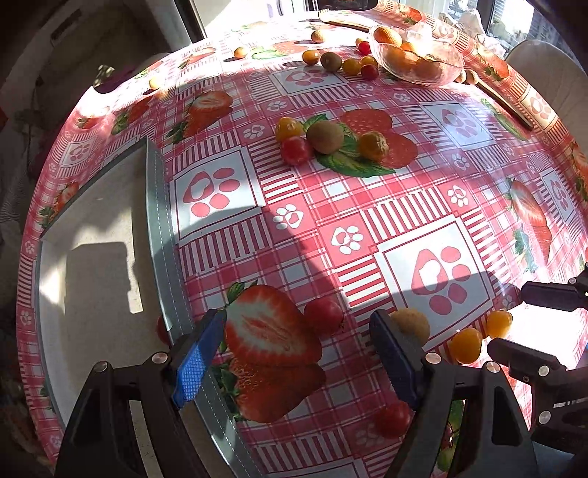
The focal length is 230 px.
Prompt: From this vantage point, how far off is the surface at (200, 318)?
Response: That's 13.2 cm.

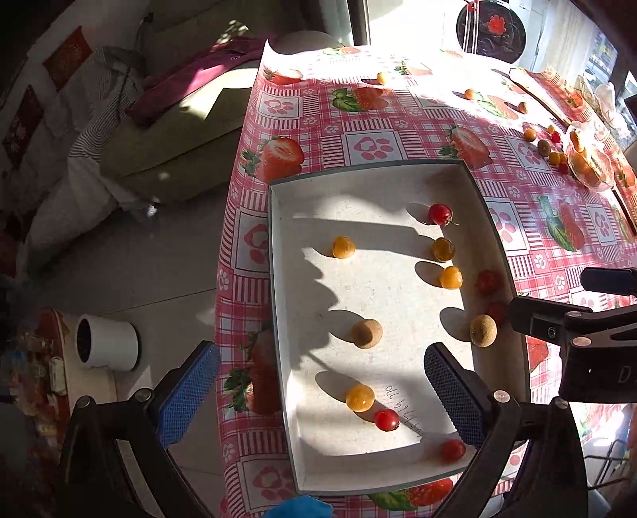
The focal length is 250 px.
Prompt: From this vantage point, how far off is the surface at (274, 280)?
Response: That's 20.7 cm.

